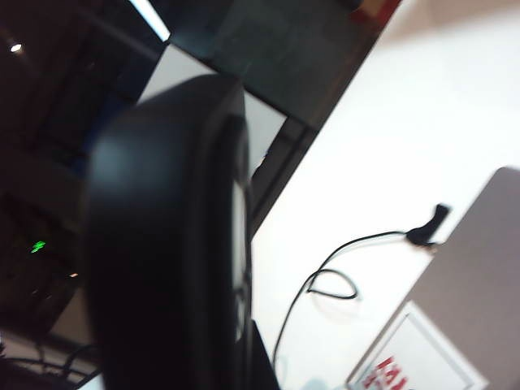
> Looking at the image, how far left or right of the fingertips is the paper-like white sticker @ [414, 357], in millimetres?
right by 117 mm
> how far do the fingers have to go forward to get to the paper-like white sticker @ [414, 357]
[millimetres]
110 mm
> For the hand to aim right at the paper-like white sticker @ [414, 357], up or down according to its camera?
down
